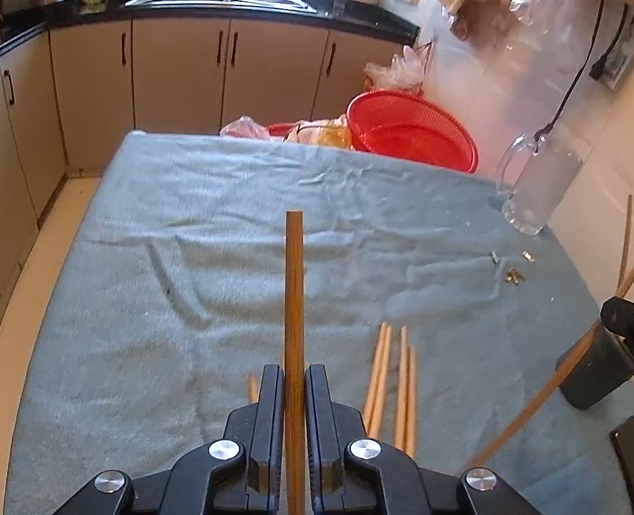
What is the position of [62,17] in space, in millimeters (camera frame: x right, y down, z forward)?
(-945, -947, 942)

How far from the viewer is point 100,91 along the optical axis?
1.200 metres

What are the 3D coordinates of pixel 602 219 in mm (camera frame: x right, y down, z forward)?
(548, -82, 555)

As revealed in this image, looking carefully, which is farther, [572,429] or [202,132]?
[202,132]

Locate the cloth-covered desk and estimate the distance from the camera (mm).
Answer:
(189, 264), 339 mm

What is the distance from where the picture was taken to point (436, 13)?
3.567ft

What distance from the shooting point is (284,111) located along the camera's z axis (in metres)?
1.438

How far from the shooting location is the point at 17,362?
2.761ft

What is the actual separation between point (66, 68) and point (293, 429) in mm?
1596

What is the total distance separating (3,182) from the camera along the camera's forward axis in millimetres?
876

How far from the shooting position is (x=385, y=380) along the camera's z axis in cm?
29.6

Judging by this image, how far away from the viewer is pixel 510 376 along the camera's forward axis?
0.332 meters

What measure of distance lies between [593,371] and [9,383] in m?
1.337

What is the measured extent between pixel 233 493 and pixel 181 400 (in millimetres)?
208

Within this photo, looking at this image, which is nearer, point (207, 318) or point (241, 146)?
point (207, 318)

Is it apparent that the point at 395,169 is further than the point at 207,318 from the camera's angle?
Yes

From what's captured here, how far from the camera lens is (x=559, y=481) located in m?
0.253

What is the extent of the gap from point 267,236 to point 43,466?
304mm
